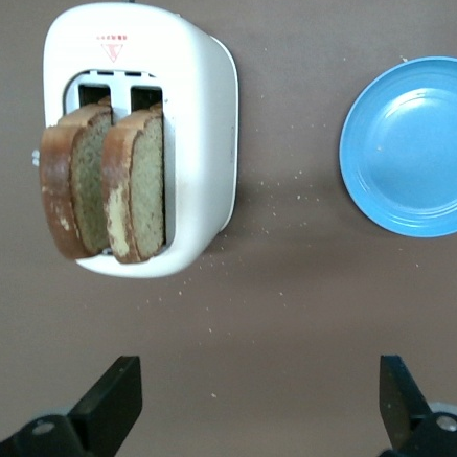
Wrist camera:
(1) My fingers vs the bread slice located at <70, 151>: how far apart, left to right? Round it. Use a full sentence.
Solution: To line the gripper up with the bread slice located at <70, 151>, it needs to move 13 centimeters left.
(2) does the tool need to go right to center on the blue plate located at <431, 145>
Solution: yep
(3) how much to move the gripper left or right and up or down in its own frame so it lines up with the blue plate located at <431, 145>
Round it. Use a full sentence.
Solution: To line the gripper up with the blue plate located at <431, 145> in its own frame, it should move 17 centimeters right and 11 centimeters up.
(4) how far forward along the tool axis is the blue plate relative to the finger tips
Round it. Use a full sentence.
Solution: Only counting the approach direction, the blue plate is forward of the fingertip plane by 31 centimeters.
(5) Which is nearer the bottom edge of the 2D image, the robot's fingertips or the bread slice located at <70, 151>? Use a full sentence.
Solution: The robot's fingertips are closer to the bottom edge than the bread slice located at <70, 151>.
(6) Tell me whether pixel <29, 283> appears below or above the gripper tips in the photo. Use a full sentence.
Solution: Pixel <29, 283> appears above the gripper tips in the photo.
